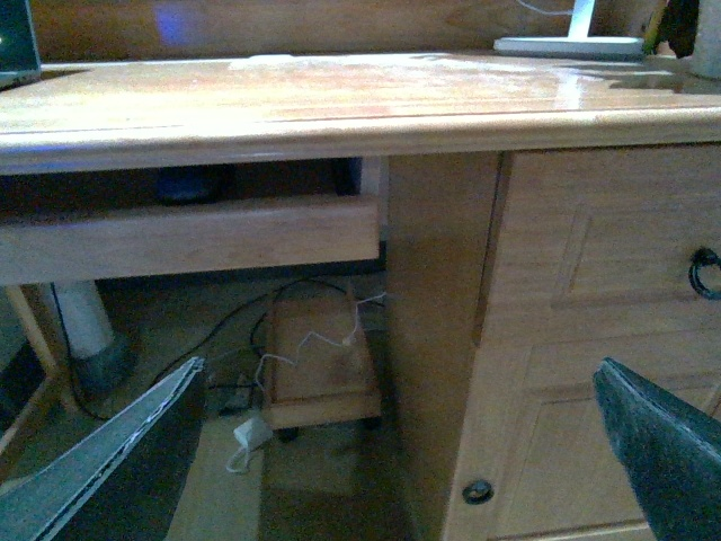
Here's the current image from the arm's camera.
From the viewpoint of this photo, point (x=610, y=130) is 12.7 inches away.
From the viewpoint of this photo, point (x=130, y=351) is 42.6 inches away.
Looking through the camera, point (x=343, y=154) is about 12.1 inches away.
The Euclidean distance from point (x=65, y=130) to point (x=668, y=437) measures 13.9 inches.
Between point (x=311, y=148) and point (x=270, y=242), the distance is 2.9 inches.
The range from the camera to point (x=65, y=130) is 11.6 inches.
